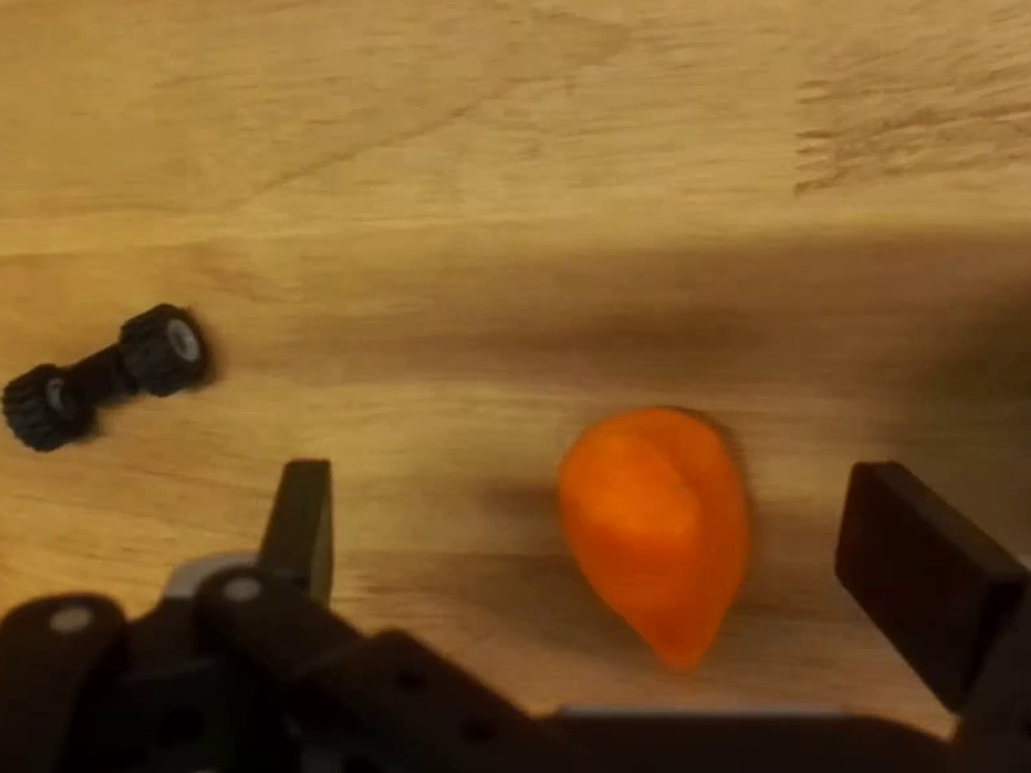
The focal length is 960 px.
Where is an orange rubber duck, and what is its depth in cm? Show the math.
Location: (660, 518)
Endpoints: (610, 416), (717, 631)
Span in the image = √((717 − 610)² + (631 − 416)²) = 240 px
Real span ≈ 4.7 cm
Distance from the camera = focal length × real span ÷ span in the image = 960 × 4.7 ÷ 240 = 18.8 cm
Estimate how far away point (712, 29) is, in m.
0.196
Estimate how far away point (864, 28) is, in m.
0.188
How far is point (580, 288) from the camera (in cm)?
21.1
